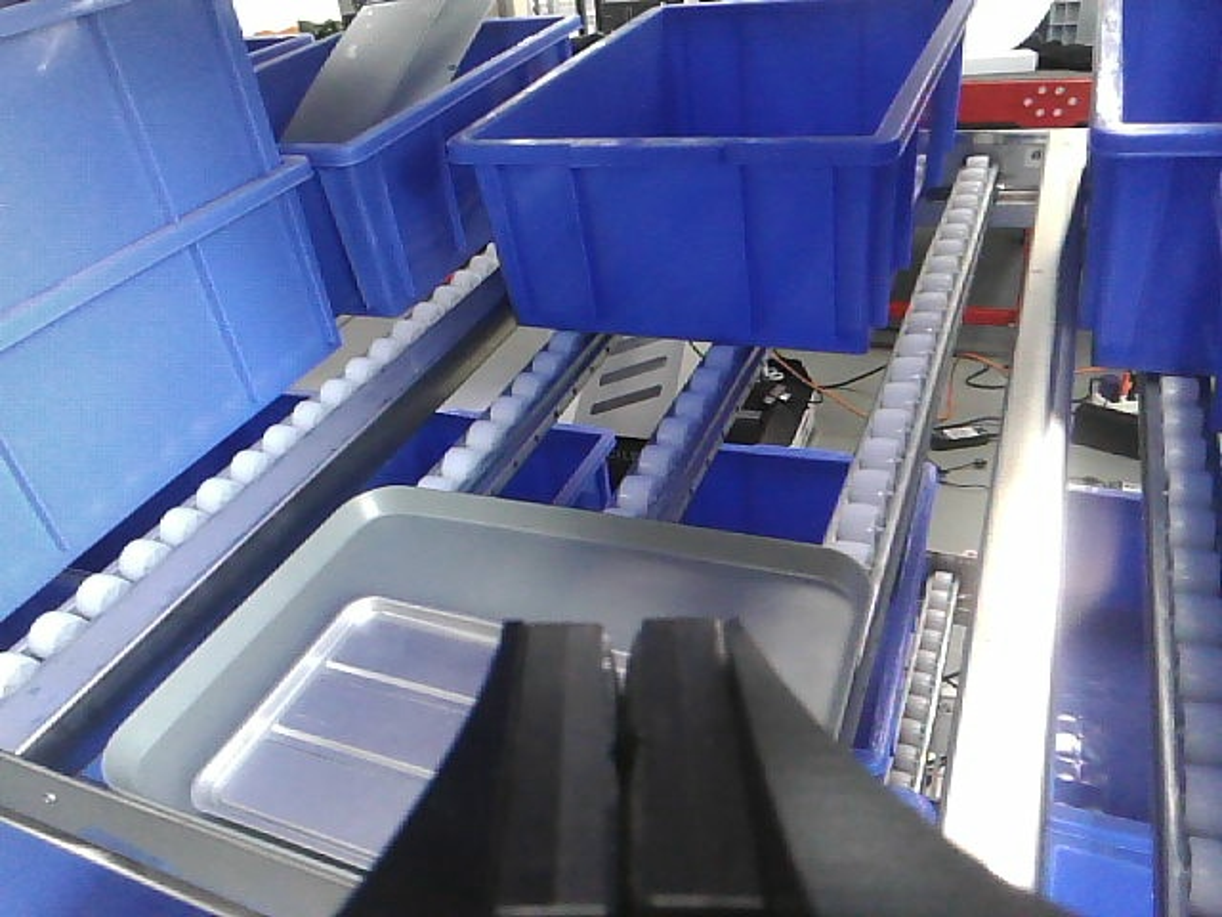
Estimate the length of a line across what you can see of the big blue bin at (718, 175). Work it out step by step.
Actual size ≈ 34.0 cm
Edges: (480, 175), (913, 175)
Apparent size = 913 - 480 = 433 px
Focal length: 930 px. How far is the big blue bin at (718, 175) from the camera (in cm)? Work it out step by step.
Depth = focal length * actual size / apparent size = 930 * 34.0 / 433 = 73.0 cm
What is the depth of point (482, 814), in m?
0.081
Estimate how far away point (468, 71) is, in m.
1.058
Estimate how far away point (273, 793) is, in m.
0.443
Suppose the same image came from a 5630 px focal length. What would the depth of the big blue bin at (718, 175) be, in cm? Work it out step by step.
Depth = focal length * actual size / apparent size = 5630 * 34.0 / 433 = 442.1 cm
